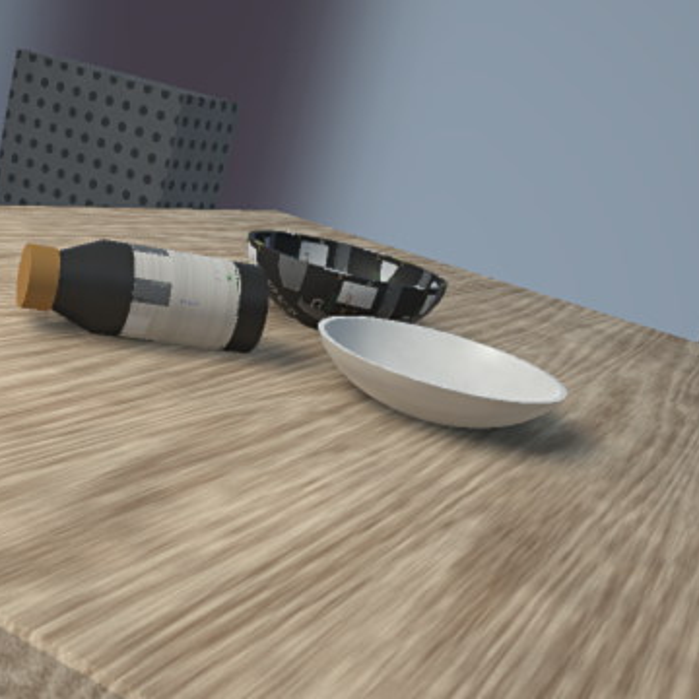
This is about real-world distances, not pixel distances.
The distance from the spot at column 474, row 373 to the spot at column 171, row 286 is 17 centimetres.
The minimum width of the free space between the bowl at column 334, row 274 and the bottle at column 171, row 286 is 5 centimetres.
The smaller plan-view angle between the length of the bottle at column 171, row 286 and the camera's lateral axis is 25 deg.
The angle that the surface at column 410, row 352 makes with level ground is 42 deg.
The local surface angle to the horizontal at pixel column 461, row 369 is 39 deg.
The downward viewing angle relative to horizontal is 13 deg.
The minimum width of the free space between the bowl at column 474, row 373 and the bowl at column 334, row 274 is 2 centimetres.
